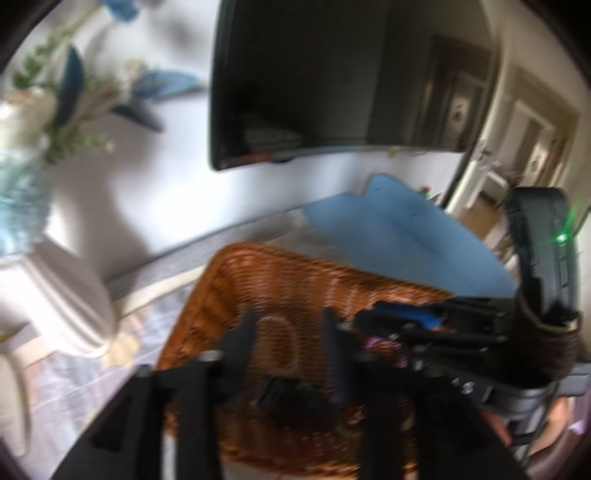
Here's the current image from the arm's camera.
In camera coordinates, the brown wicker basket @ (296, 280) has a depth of 23.7cm.
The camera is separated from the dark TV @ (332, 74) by 14.4cm.
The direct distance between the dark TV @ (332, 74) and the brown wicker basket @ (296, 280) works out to 20.2cm.
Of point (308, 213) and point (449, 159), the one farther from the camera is point (449, 159).
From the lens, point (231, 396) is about 6.4cm away.
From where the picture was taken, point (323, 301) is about 24.0cm away.
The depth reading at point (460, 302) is 14.6cm.
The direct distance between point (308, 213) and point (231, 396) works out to 35.6cm.
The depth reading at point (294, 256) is 22.9cm.
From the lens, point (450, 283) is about 33.1cm away.
